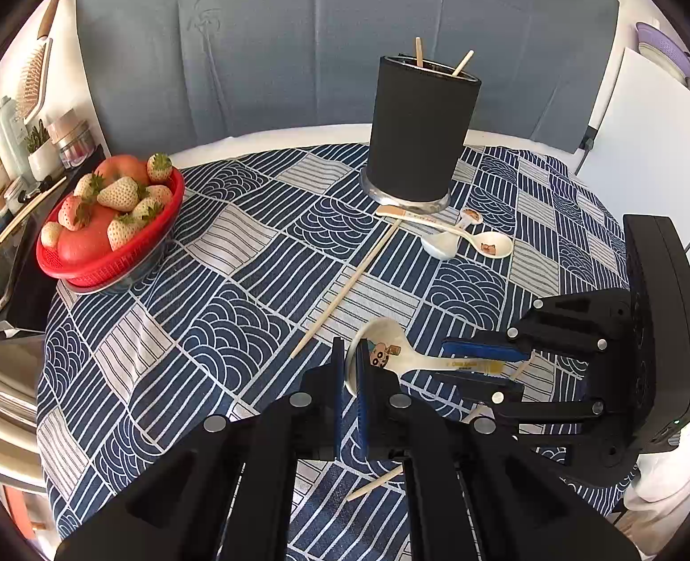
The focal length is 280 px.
Going straight from the spot at pixel 360,94 to the loose chopstick seen at 348,287 covers 348 millimetres.
From the lens, the black utensil holder seen at 419,130 is about 225 millimetres away.
The spot at pixel 332,514 and the black utensil holder seen at 419,130 are 316 millimetres apart.
With the loose chopstick seen at 348,287 set to zero depth, the spot at pixel 206,63 sits at 39 millimetres.
From the look of it, the white cartoon-printed spoon seen at 395,356 is 137 millimetres from the camera.
